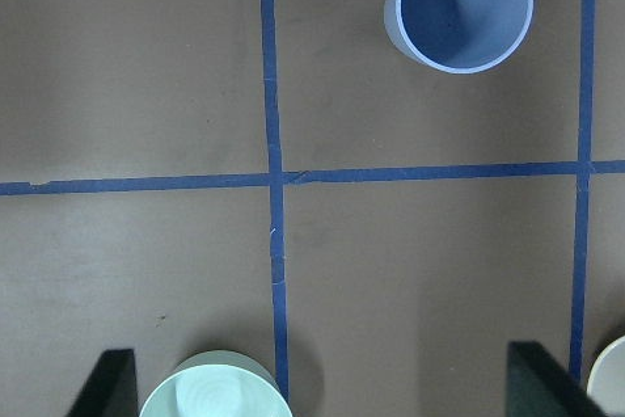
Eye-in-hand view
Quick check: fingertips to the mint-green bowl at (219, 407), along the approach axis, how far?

Estimated 31.3 centimetres.

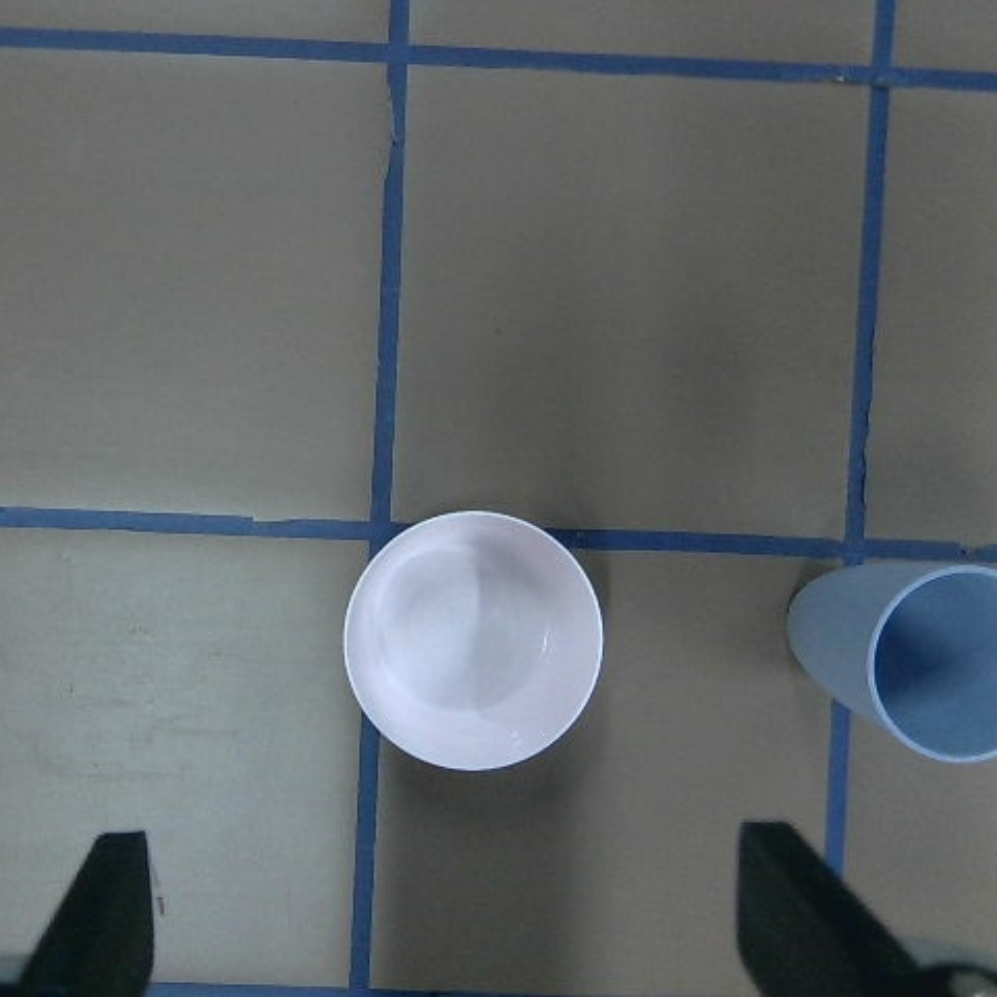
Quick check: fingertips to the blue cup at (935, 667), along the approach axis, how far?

Estimated 28.3 centimetres.

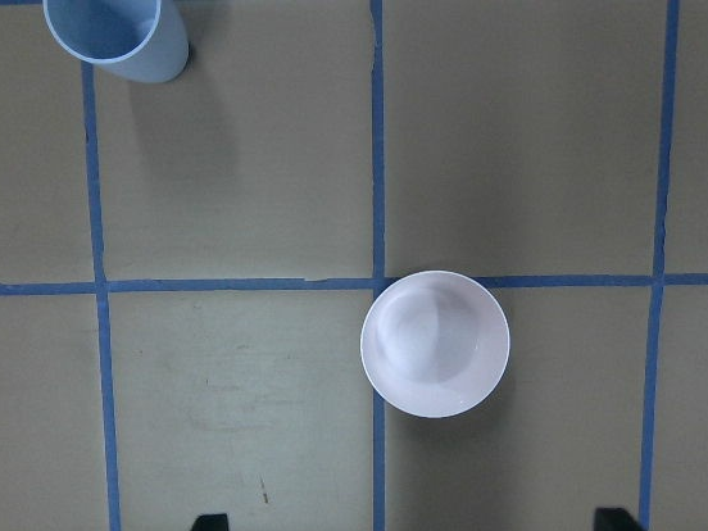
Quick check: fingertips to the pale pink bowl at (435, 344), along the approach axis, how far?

Estimated 35.7 centimetres.

